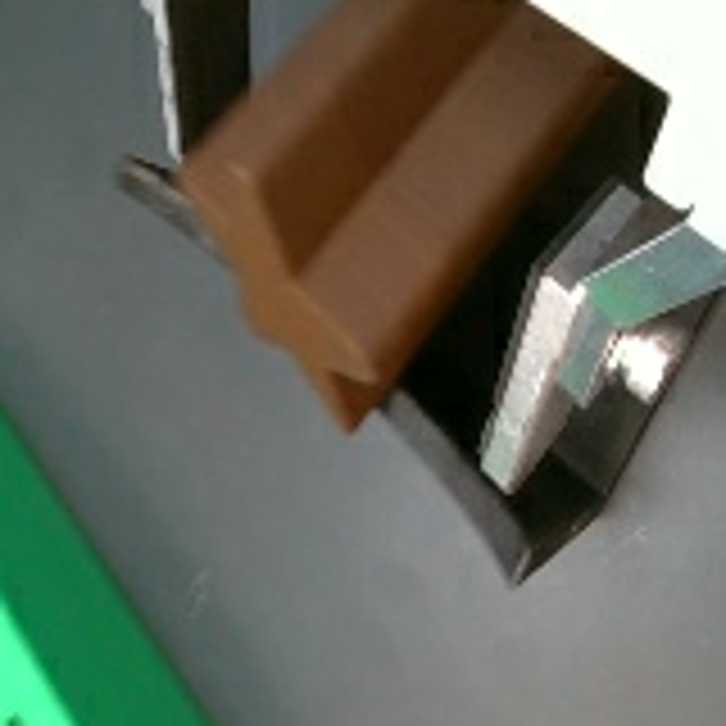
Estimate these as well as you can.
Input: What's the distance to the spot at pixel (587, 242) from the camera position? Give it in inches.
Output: roughly 4.3in
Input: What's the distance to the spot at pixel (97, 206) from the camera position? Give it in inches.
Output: roughly 11.2in
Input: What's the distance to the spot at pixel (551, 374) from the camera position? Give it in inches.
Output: roughly 4.6in
